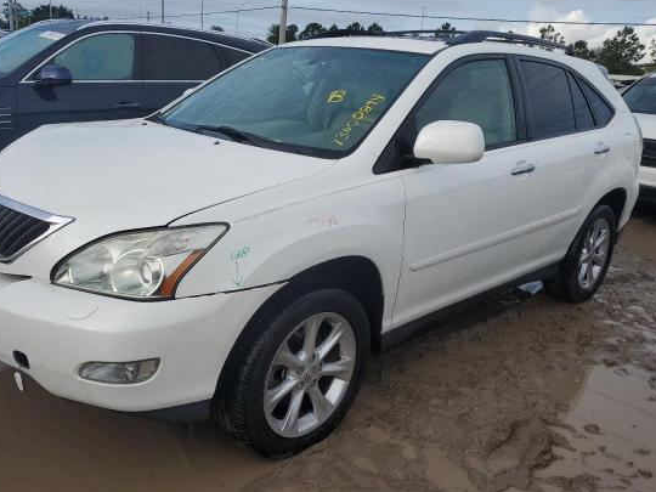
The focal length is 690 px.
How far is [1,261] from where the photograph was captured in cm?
247

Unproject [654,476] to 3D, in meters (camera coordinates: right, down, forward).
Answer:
(1.39, 0.99, 2.97)

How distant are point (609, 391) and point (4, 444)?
3.00 metres

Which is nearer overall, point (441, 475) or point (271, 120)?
point (441, 475)

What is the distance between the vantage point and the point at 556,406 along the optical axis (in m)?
3.50

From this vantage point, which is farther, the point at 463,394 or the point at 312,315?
the point at 463,394

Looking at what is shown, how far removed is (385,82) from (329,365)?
139 centimetres

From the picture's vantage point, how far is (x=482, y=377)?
3702 millimetres

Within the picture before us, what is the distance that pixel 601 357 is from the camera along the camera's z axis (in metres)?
4.16

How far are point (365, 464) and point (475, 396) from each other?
89 centimetres

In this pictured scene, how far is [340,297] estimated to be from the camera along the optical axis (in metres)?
2.77

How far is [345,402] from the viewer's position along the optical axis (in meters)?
3.01

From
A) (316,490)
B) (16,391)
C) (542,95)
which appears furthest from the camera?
(542,95)

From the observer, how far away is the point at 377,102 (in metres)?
3.20

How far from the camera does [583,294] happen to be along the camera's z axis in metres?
4.94

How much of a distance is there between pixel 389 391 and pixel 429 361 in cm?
46

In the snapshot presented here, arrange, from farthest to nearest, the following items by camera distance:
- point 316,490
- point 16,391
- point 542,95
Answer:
point 542,95 > point 16,391 > point 316,490

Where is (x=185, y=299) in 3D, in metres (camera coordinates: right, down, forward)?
(-0.48, 0.18, 2.27)

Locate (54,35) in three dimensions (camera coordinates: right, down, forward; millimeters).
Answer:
(-2323, -1782, 5756)

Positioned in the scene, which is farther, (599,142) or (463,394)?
(599,142)

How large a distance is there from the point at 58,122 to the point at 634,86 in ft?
25.4

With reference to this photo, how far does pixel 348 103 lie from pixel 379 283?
0.90 metres

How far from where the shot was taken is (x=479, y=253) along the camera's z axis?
3548 mm
